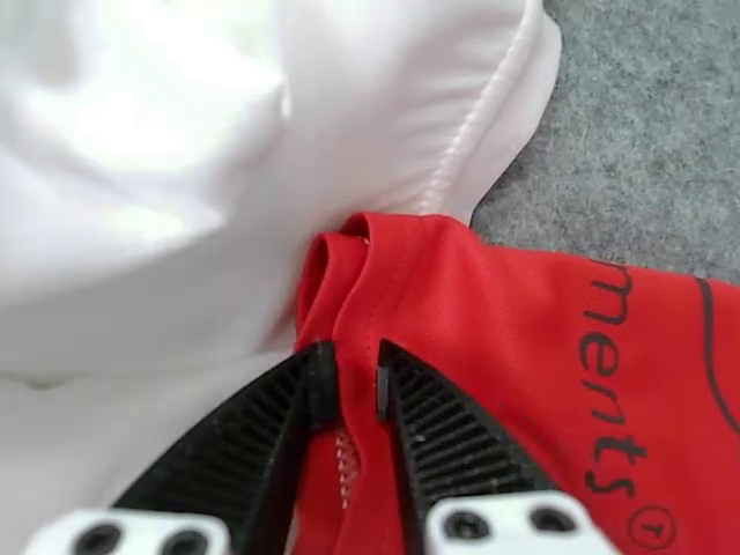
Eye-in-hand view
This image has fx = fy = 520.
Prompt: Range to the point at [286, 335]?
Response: 13.1 centimetres.

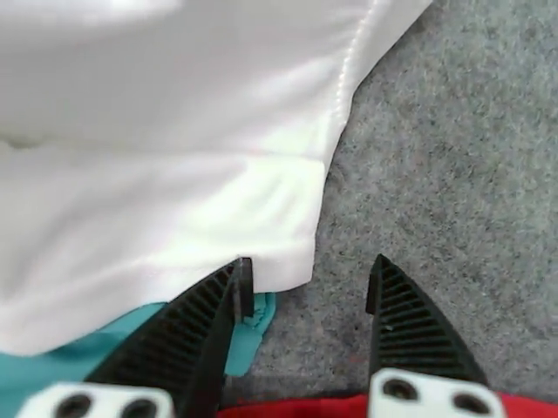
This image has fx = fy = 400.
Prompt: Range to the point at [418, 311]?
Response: 10.1 centimetres.

